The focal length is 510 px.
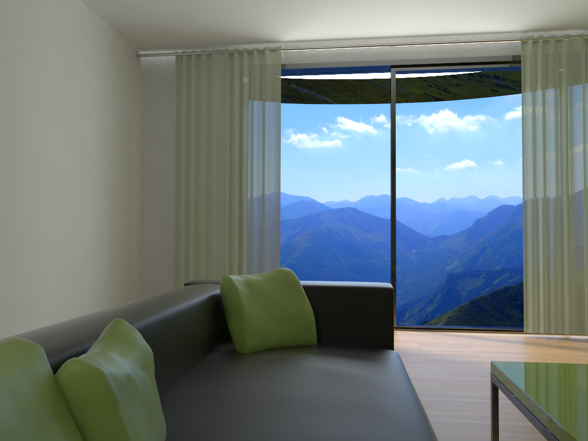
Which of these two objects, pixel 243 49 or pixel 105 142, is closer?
pixel 105 142

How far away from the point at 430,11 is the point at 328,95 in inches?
275

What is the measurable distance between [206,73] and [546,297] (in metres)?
3.65

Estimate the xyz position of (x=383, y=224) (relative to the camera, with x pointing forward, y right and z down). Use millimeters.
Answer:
(10788, 1892, 91)

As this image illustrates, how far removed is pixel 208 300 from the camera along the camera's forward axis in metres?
2.04

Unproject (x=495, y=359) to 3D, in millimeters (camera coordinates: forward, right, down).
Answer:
(3537, 1398, 967)

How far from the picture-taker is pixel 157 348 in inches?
59.1

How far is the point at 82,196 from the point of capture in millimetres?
3904

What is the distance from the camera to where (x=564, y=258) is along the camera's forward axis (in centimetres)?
436

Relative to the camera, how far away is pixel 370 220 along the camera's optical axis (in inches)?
426

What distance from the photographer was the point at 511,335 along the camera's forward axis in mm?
4397

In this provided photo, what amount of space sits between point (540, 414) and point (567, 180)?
337cm

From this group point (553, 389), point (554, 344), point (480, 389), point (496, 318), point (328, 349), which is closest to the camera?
point (553, 389)

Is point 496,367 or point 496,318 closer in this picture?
point 496,367

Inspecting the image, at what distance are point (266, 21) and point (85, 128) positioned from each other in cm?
170

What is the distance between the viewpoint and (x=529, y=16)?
13.5 feet

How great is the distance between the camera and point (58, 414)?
2.54ft

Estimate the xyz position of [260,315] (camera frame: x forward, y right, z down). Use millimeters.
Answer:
(2139, -139, 399)

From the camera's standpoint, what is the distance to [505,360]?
3521mm

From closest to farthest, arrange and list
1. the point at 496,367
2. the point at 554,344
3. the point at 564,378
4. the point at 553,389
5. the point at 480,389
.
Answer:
1. the point at 553,389
2. the point at 564,378
3. the point at 496,367
4. the point at 480,389
5. the point at 554,344

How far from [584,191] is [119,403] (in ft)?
14.7

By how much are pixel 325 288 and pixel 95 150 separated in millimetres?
2588

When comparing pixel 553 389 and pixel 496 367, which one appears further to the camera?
pixel 496 367
